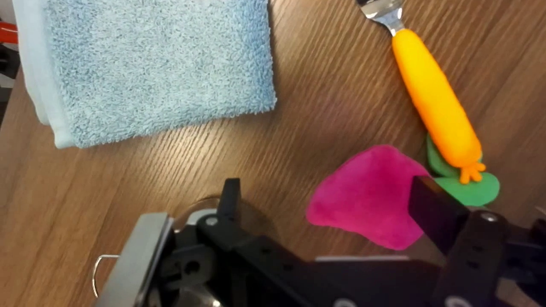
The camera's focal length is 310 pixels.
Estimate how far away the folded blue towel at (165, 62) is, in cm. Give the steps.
Real span ≈ 16.3 cm
Edge pixels: (24, 76), (271, 53)
Span in the image = √((271 − 24)² + (76 − 53)²) = 248 px
Distance = focal length × real span / span in the image = 310 × 16.3 / 248 = 20.4 cm
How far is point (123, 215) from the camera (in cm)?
24.3
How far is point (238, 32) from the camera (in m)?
0.186
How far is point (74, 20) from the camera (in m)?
0.198
